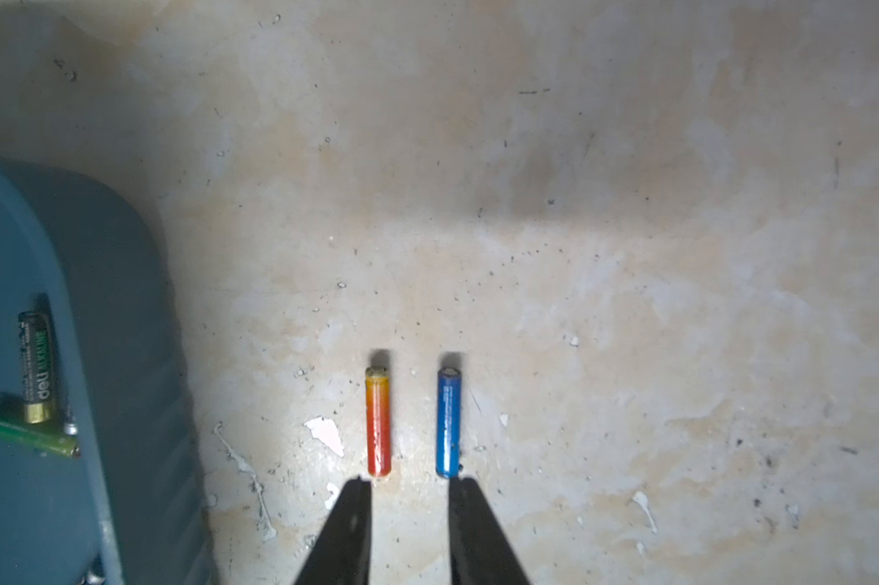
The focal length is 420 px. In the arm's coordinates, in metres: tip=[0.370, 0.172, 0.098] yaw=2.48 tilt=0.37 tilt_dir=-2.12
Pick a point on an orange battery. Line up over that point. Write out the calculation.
Orange battery: at (376, 374)
Where the gripper would land: (399, 371)
Offset right in the image ~ -0.010 m
Offset up in the image ~ 0.001 m
Image right, in the arm's axes = (cos(yaw), sin(yaw)) = (cos(2.48), sin(2.48)) = (-0.789, 0.614)
Image up, in the arm's axes = (-sin(yaw), cos(yaw)) = (-0.614, -0.789)
Move = offset right * image right + offset up * image up = -0.010 * (-0.789, 0.614) + 0.001 * (-0.614, -0.789) = (0.007, -0.007) m
New position = tip + move = (0.370, 0.172) + (0.007, -0.007) = (0.377, 0.165) m
Length of the move = sqrt(0.007**2 + (-0.007)**2) = 0.010 m
Lined up already (within 0.02 m)? 0.010 < 0.02, so yes
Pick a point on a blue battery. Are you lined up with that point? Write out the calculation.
Blue battery: at (447, 377)
Where the gripper would land: (399, 371)
Offset right in the image ~ 0.019 m
Offset up in the image ~ 0.001 m
Image right, in the arm's axes = (cos(yaw), sin(yaw)) = (cos(2.48), sin(2.48)) = (-0.789, 0.614)
Image up, in the arm's axes = (-sin(yaw), cos(yaw)) = (-0.614, -0.789)
Move = offset right * image right + offset up * image up = 0.019 * (-0.789, 0.614) + 0.001 * (-0.614, -0.789) = (-0.016, 0.011) m
New position = tip + move = (0.370, 0.172) + (-0.016, 0.011) = (0.354, 0.183) m
Length of the move = sqrt((-0.016)**2 + 0.011**2) = 0.019 m
Lined up (within 0.02 m)? 0.019 < 0.02, so yes
